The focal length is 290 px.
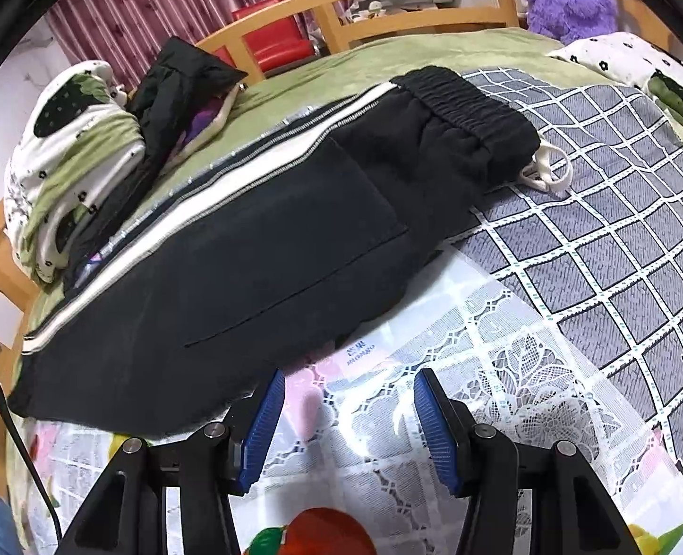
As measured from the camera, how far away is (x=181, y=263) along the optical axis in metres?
0.243

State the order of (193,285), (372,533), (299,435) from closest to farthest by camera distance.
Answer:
(372,533) < (299,435) < (193,285)

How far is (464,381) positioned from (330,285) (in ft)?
0.268

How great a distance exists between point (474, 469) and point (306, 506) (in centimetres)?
9.3

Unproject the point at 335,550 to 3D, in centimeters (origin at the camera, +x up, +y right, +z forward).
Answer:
(-12.4, -0.4, 8.9)

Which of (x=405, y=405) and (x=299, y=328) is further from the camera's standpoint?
(x=299, y=328)

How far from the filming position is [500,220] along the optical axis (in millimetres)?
171

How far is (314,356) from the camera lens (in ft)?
0.512

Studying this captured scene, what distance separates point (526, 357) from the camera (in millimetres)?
114

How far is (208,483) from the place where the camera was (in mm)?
51

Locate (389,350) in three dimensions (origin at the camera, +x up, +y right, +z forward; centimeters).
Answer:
(-3.7, 2.4, 14.3)

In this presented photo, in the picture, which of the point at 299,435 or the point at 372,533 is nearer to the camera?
the point at 372,533

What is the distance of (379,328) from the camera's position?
0.152 m

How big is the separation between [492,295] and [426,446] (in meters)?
0.084

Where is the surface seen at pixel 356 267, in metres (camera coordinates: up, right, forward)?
(0.005, 0.008, 0.149)

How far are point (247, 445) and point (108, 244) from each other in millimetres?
579

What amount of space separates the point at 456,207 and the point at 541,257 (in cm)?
6.1

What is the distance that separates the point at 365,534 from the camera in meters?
0.092

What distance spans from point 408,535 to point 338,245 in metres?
0.150

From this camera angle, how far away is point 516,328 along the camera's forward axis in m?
0.125

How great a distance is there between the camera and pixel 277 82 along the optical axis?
650 millimetres

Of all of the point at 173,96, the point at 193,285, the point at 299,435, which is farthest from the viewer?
the point at 173,96

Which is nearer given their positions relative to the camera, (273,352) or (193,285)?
(273,352)
